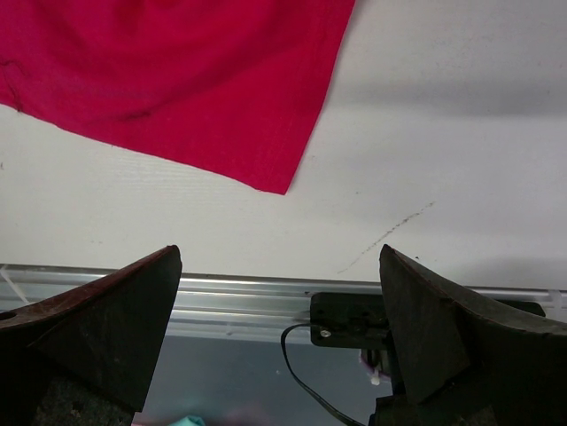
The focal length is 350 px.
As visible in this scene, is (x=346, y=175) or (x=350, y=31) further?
(x=346, y=175)

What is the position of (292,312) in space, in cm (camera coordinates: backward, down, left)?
(-33.5, 9.8, -0.2)

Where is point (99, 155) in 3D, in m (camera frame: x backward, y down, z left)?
(-0.253, -0.040, 0.140)

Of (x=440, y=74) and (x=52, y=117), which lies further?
(x=52, y=117)

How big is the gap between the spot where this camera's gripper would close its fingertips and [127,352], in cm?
6.8

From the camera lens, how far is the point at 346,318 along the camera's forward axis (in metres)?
0.33

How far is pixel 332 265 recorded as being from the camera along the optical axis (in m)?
0.30

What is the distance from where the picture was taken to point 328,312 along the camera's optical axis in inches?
12.69

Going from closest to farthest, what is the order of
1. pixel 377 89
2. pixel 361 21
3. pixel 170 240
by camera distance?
1. pixel 361 21
2. pixel 377 89
3. pixel 170 240

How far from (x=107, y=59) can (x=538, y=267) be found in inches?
13.57

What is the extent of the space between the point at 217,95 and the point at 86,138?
0.348ft

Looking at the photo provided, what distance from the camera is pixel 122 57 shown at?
0.677 ft

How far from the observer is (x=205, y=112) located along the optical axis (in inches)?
8.79

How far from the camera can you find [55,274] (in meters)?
0.34

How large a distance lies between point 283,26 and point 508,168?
16.9cm

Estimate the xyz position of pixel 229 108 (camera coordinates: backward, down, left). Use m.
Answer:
(-0.221, -0.065, 0.039)

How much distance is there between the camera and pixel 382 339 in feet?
1.09

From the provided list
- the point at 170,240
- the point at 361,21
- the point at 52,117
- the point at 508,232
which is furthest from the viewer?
the point at 170,240

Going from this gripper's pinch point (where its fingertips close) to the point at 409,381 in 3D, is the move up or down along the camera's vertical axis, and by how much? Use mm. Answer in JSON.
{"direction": "down", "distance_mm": 36}

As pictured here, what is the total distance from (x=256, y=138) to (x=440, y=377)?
0.591ft

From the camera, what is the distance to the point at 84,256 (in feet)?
1.05

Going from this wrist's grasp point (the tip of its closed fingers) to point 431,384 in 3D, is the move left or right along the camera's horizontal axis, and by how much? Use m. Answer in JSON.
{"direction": "right", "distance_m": 0.043}

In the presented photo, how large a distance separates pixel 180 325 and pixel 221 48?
0.28m

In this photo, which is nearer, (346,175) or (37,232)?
(346,175)

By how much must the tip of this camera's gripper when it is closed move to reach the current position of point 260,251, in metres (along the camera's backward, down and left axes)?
(-0.145, 0.016, 0.020)

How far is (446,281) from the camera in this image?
101mm

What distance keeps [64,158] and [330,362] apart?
0.32 metres
